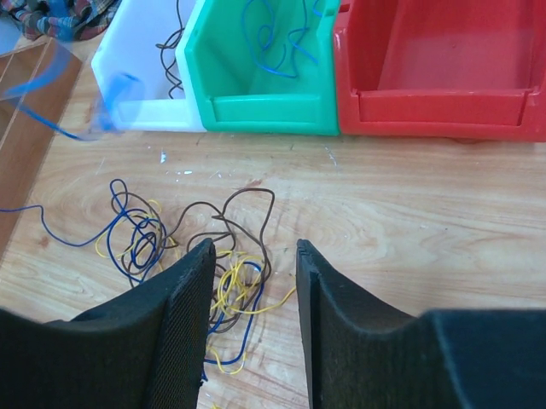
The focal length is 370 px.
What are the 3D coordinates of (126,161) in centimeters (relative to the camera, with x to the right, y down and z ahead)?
(-15.8, -4.6, 39.3)

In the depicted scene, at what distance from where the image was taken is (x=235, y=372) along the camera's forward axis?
0.832ft

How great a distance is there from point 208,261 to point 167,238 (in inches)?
8.38

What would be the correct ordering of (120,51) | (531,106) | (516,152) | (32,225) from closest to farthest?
(531,106)
(516,152)
(120,51)
(32,225)

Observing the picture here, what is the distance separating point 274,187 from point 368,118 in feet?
0.308

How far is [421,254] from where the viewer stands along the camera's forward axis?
229 millimetres

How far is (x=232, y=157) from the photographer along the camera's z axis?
0.328 m

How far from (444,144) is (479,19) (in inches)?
4.14

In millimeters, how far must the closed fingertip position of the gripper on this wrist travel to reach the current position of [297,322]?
118

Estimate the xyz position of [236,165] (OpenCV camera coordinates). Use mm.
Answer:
(-32, -34, 322)

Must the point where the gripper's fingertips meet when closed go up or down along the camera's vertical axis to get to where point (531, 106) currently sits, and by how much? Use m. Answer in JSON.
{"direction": "up", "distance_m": 0.070}

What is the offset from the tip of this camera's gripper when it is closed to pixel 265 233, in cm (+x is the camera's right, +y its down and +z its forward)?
(0.1, 0.3, 13.5)

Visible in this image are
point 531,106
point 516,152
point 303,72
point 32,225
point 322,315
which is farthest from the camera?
point 32,225

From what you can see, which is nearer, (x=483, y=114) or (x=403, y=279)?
(x=483, y=114)

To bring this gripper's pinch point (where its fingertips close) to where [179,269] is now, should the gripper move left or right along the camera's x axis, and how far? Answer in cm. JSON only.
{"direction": "left", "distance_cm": 2.1}

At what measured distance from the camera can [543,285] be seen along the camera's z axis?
196mm

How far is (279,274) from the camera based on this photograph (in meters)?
0.266

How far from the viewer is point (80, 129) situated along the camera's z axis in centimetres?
45.8

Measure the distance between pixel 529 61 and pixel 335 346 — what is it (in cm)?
26.8

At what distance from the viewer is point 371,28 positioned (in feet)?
0.828

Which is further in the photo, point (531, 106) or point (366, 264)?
point (366, 264)

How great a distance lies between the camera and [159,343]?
0.072 metres

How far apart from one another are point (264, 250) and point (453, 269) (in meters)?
0.129

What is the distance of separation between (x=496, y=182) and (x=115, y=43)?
34.5 centimetres

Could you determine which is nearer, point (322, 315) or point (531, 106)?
point (322, 315)

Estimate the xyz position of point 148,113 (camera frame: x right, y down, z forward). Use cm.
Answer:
(-11.7, -8.5, 34.2)

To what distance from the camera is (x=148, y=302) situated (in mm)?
83
